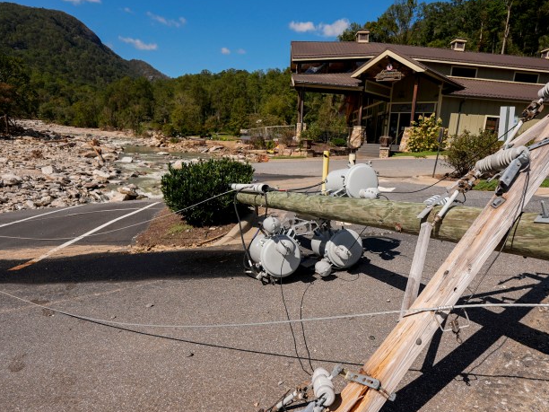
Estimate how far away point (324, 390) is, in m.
2.830
